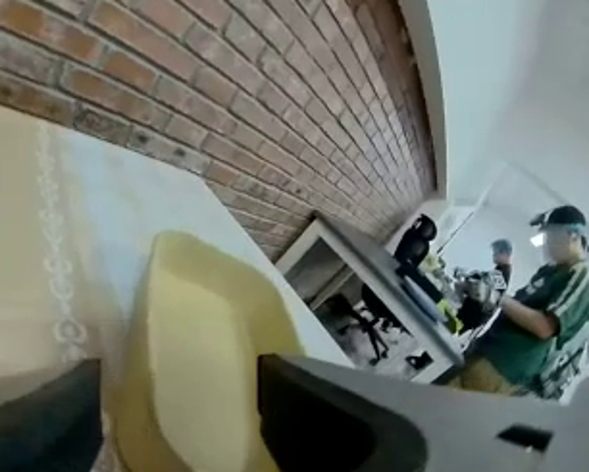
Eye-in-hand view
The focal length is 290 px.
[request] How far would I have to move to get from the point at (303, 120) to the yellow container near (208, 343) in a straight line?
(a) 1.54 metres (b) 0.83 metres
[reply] (b)
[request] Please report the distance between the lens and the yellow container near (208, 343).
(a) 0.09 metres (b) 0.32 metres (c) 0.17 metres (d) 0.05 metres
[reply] (c)
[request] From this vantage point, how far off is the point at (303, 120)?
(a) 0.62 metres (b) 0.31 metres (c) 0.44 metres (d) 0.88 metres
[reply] (d)
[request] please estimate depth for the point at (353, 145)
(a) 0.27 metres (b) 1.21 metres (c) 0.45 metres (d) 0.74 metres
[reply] (b)
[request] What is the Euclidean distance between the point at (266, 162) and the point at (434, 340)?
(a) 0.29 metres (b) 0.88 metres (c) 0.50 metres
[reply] (b)
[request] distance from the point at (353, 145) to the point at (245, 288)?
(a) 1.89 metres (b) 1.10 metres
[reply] (b)
